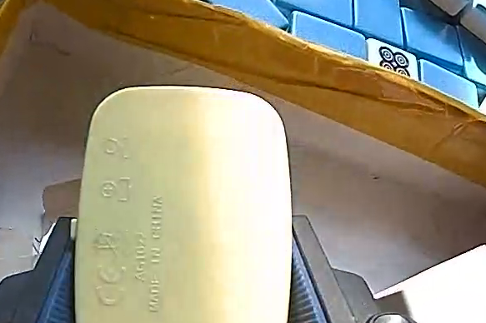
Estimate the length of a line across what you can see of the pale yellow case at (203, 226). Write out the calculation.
Actual span ≈ 4.5 cm
Endpoints: (77, 226), (290, 226)
Span in pixels = 290 − 77 = 213 px
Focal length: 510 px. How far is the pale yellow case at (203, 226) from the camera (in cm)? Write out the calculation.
Distance from the camera = focal length × actual span ÷ span in pixels = 510 × 4.5 ÷ 213 = 10.8 cm
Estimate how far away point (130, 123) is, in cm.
11.4
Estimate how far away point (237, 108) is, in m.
0.12
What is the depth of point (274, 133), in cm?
11.4
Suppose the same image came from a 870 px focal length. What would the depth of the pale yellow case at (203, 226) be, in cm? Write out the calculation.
Distance from the camera = focal length × actual span ÷ span in pixels = 870 × 4.5 ÷ 213 = 18.4 cm
